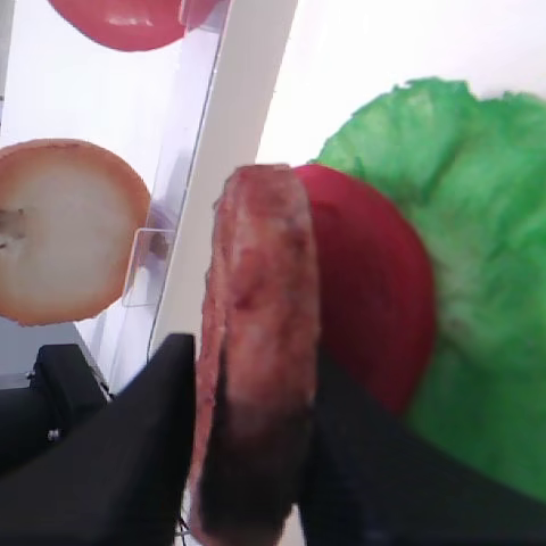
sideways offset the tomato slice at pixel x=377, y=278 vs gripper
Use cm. 3.4cm to the right
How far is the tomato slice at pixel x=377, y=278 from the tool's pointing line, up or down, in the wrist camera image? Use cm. 1.3cm up
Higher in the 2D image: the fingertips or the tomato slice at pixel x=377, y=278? the tomato slice at pixel x=377, y=278
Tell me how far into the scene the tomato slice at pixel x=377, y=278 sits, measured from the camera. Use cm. 13.6cm
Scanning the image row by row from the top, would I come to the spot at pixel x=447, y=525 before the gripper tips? no
